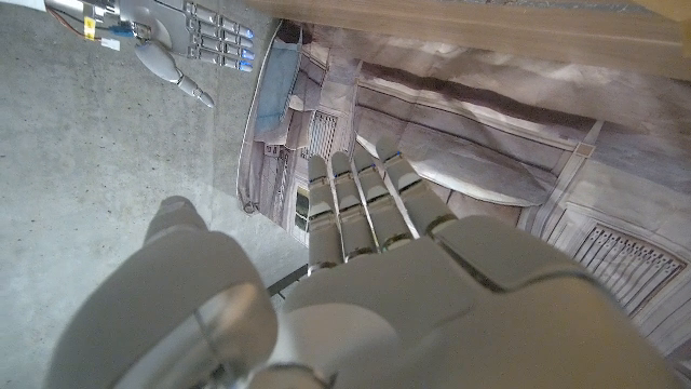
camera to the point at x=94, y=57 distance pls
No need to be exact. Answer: 67 centimeters
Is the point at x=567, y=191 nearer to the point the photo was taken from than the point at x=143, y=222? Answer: Yes
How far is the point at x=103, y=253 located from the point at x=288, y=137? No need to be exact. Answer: 78 centimeters
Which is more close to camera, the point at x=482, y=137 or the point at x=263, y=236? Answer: The point at x=482, y=137
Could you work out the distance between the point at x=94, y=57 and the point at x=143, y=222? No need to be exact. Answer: 52 centimeters
